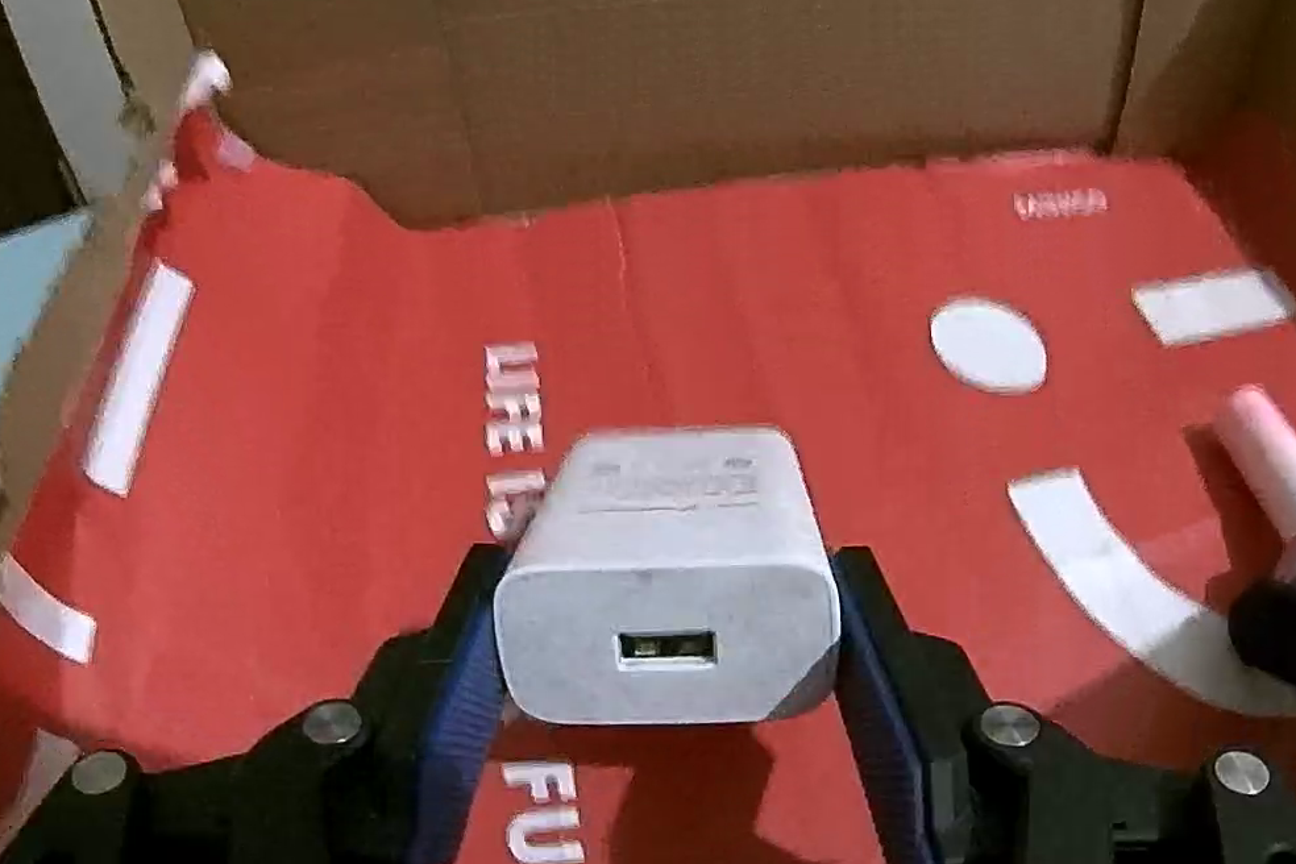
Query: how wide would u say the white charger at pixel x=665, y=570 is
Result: 4.2 centimeters.
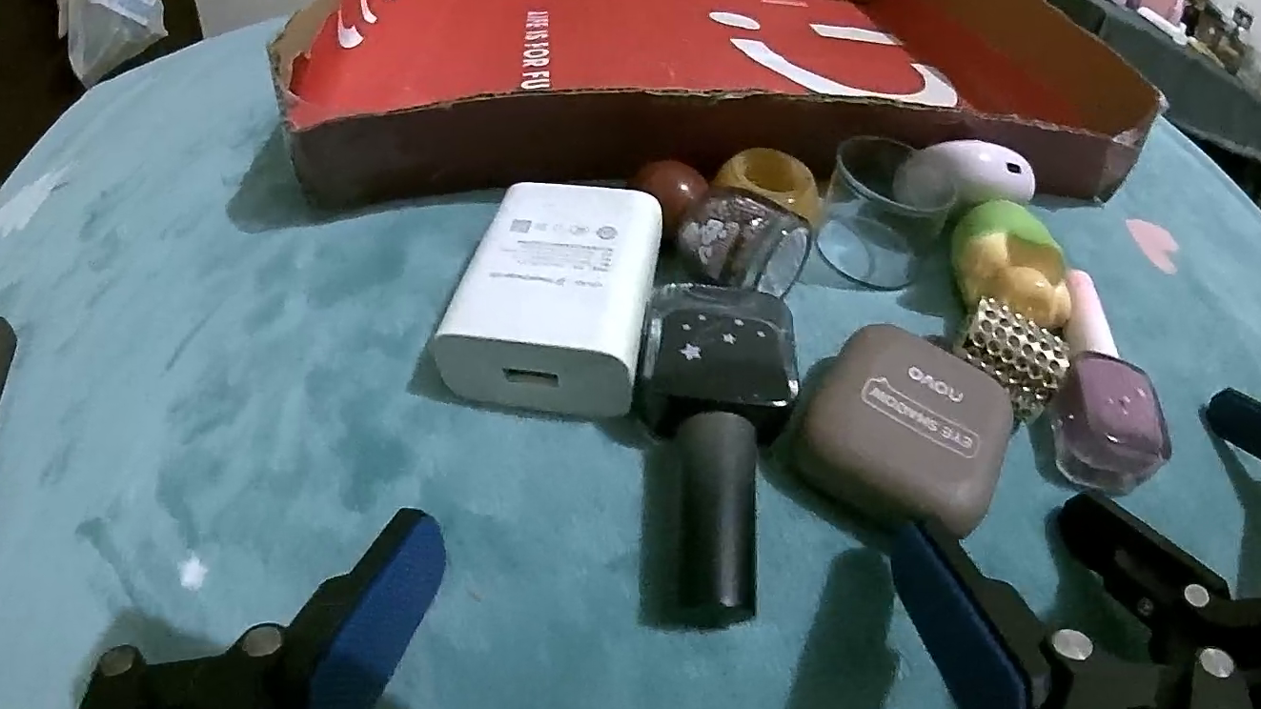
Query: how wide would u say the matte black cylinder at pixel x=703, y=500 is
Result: 1.4 centimeters.
